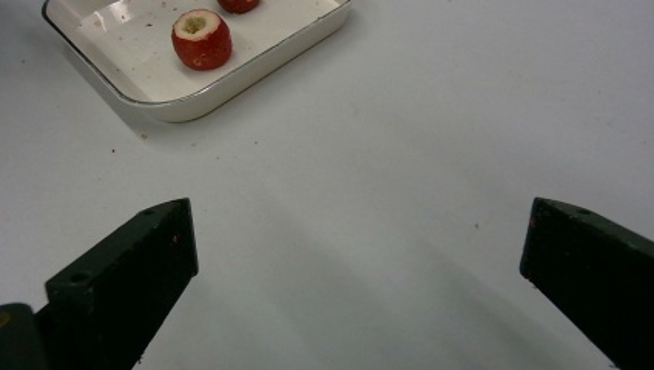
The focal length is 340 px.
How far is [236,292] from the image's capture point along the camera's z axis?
0.392 ft

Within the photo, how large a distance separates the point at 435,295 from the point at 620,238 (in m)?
0.063

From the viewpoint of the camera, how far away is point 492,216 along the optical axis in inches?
5.16

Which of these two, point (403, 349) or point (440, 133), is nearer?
point (403, 349)

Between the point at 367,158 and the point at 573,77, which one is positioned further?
the point at 573,77

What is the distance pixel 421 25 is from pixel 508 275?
154 mm

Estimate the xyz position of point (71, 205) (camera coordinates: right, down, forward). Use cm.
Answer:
(-10.9, 0.9, 14.3)

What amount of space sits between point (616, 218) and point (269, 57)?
0.165 meters

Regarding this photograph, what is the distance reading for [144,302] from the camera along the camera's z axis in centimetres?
6.7

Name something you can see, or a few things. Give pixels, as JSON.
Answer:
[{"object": "white square tray", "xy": [255, 57]}]

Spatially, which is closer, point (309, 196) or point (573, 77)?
point (309, 196)

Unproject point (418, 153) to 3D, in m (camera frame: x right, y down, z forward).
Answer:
(0.041, -0.014, 0.150)

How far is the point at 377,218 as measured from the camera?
0.133 meters

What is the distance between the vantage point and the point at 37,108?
6.98 inches

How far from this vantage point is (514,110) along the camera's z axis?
0.529ft

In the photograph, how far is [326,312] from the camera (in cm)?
11.4

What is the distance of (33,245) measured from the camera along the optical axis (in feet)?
0.437

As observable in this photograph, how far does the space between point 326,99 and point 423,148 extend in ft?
0.182
